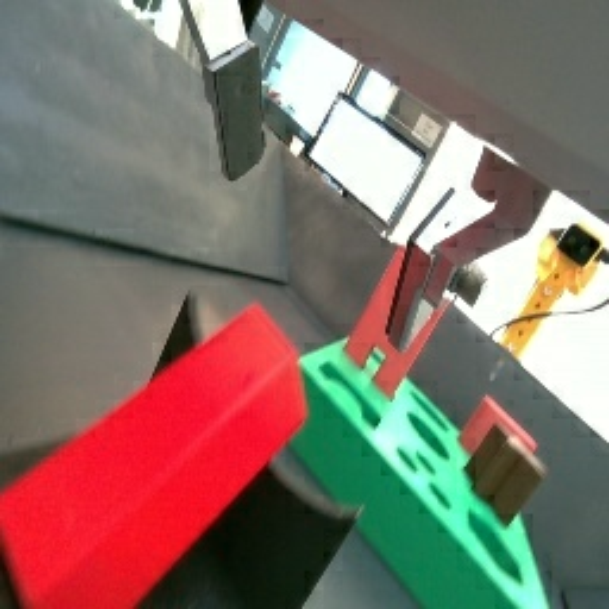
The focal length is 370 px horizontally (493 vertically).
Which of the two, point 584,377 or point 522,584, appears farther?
point 584,377

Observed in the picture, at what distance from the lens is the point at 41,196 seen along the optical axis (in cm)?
29.7

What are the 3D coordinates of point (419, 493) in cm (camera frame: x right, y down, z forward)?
(9.0, 10.5, 27.3)

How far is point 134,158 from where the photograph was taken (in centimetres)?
38.6

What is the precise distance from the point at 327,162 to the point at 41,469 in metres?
2.455

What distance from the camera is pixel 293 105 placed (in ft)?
14.344

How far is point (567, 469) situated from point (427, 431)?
0.221 metres

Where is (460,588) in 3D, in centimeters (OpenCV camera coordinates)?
(11.6, 15.2, 26.1)

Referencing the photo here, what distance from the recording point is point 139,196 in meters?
0.385

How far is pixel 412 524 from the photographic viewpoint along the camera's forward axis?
0.273m

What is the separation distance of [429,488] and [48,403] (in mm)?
274

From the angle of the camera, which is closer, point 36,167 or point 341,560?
point 341,560

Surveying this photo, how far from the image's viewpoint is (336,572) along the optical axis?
0.799 ft

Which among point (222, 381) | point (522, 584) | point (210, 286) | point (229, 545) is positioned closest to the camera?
point (222, 381)

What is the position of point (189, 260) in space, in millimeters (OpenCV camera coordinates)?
(-129, -39, 442)

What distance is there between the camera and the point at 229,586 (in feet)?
0.579

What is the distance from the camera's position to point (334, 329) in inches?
24.01

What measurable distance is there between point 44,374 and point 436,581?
0.914ft

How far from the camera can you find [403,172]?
225.2 centimetres

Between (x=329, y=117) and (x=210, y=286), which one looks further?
(x=329, y=117)

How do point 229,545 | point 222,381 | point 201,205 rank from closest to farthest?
point 222,381
point 229,545
point 201,205

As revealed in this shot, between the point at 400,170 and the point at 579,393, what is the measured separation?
4.772 feet

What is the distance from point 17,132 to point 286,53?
4.739 meters
